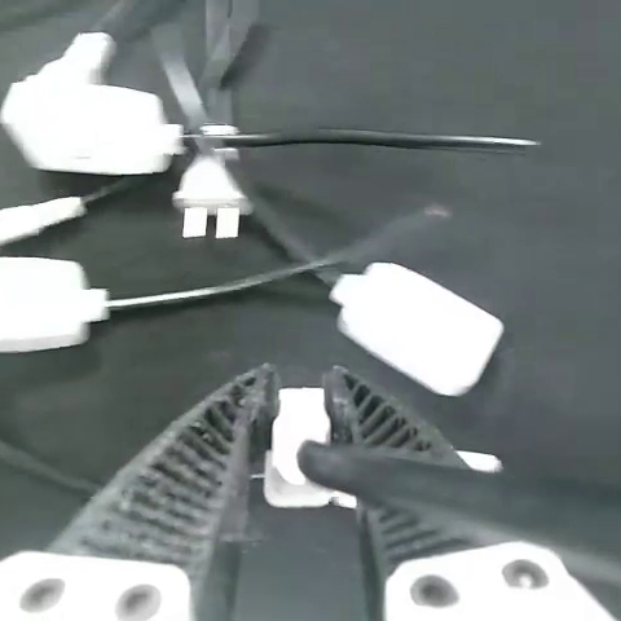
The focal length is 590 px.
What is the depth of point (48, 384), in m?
0.209
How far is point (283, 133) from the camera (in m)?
0.240
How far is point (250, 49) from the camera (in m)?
0.259
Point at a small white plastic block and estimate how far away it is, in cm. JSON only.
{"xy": [410, 322], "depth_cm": 20.7}
